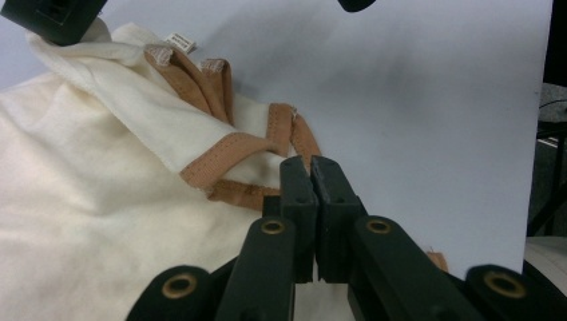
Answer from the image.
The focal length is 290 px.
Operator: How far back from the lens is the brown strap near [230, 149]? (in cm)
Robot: 10.4 cm, roughly.
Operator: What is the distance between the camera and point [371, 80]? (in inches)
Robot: It's 6.8 in away.
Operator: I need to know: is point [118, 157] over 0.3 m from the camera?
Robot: No.
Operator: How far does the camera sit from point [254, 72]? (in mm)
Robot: Somewhere near 172 mm.
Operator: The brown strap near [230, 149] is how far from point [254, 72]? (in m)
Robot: 0.083 m or so.
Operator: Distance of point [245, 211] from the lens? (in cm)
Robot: 10.9 cm.
